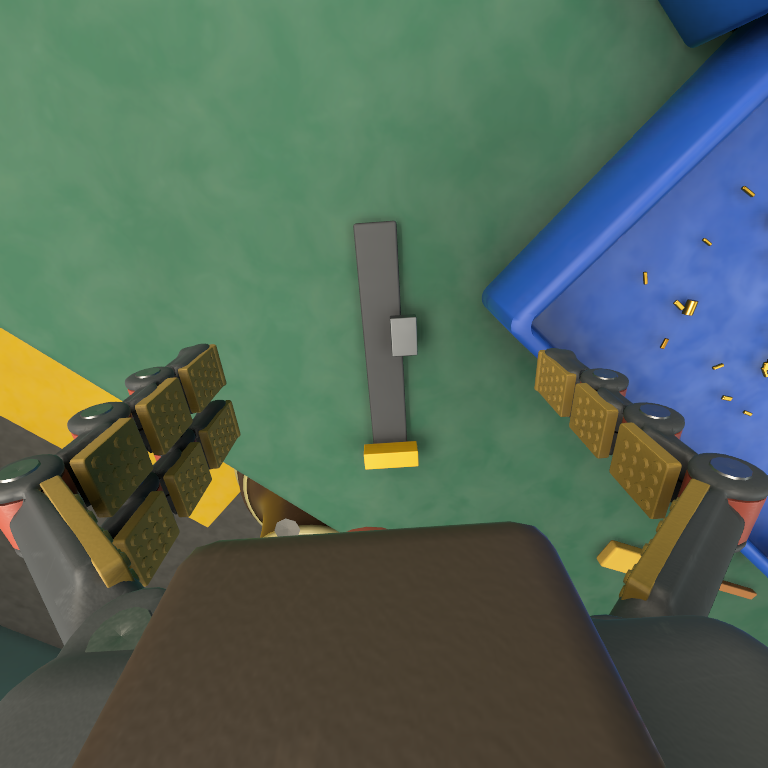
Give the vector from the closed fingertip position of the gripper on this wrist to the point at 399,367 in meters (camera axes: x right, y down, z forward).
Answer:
(0.015, -0.013, 0.185)

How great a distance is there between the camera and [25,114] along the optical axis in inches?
10.82

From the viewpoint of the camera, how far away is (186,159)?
28.8cm

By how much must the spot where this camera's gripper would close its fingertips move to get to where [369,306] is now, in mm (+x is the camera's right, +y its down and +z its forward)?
(-11, -64, 161)

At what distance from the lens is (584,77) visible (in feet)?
0.888

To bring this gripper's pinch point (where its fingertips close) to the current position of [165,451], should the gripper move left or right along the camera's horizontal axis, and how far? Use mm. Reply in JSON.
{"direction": "left", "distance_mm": 67}

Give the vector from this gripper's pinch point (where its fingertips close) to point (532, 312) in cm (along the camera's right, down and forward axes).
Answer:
(9.6, -4.4, 8.1)

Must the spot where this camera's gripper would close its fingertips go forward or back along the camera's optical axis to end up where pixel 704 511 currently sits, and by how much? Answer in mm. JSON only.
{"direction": "back", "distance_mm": 89}

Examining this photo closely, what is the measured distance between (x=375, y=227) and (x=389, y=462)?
0.210 meters

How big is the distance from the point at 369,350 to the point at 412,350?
1.59 inches

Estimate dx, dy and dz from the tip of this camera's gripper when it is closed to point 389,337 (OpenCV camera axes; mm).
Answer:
(6, -39, 173)

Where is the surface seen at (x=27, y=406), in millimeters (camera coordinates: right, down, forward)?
(-1079, 68, 1177)

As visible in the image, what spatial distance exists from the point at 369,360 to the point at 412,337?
4.8 centimetres

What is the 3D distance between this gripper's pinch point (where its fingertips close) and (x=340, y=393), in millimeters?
209

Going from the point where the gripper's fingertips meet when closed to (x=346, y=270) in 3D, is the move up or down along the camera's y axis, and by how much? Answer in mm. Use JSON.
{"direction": "up", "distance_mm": 93}

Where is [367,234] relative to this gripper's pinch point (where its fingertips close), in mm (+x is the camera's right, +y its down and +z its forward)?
(-12, -115, 136)

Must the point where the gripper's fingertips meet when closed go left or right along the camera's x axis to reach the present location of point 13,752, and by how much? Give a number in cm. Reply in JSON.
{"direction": "left", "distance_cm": 3.5}

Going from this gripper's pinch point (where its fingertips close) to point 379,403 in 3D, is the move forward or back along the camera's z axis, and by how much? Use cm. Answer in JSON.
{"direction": "forward", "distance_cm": 20.1}

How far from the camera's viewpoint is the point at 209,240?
1.026 ft

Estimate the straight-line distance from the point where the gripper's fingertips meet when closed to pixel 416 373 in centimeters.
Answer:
20.0
